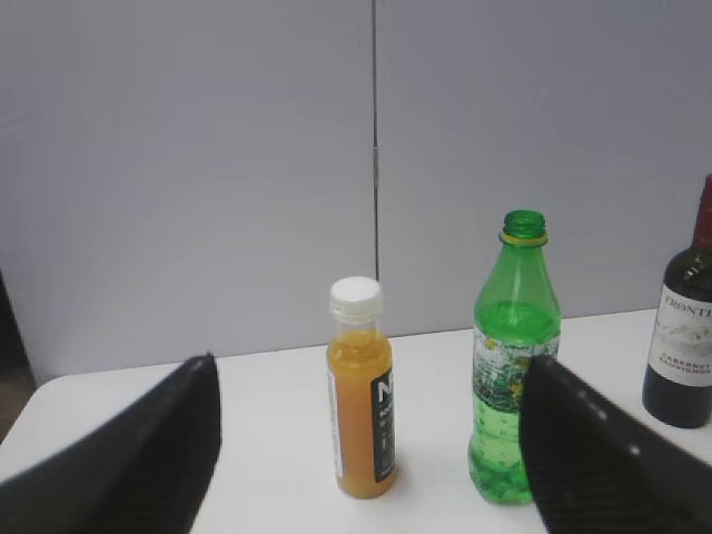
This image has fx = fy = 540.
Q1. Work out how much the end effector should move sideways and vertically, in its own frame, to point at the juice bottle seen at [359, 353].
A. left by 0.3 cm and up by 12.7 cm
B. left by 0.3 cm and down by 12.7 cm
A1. B. left by 0.3 cm and down by 12.7 cm

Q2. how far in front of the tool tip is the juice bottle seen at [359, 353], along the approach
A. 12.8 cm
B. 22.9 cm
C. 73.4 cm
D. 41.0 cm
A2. B. 22.9 cm

